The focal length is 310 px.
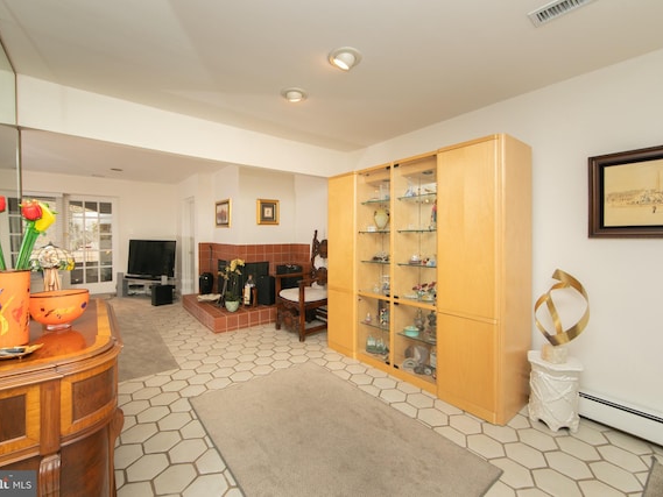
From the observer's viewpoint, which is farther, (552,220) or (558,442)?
(552,220)

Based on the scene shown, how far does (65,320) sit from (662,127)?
3295 millimetres

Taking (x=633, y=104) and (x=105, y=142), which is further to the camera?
(x=105, y=142)

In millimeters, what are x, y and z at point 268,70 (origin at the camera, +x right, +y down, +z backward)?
(-419, -1179, -2043)

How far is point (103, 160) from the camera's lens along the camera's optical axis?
4509 millimetres

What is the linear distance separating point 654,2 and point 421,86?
117cm

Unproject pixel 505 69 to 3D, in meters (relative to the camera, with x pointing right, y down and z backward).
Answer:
(1.14, -1.18, -2.05)

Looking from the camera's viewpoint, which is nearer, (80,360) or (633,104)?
(80,360)

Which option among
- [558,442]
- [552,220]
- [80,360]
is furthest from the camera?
[552,220]

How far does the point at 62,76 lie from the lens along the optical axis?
2089 millimetres

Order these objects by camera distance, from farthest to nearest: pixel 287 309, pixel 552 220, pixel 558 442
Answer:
pixel 287 309, pixel 552 220, pixel 558 442

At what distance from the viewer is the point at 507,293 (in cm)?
209

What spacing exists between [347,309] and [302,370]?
2.45 ft

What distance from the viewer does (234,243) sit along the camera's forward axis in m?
4.67

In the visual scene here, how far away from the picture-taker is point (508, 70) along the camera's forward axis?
2.06 metres

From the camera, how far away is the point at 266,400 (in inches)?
91.9

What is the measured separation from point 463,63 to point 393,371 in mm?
2441

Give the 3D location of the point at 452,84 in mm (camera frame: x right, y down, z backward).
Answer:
(870, -1181, -2234)

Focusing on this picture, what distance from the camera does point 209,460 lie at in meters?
1.73

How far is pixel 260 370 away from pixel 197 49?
2.52 metres

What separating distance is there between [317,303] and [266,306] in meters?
1.08

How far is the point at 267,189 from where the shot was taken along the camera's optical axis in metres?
4.88

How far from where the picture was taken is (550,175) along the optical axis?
2.30 metres
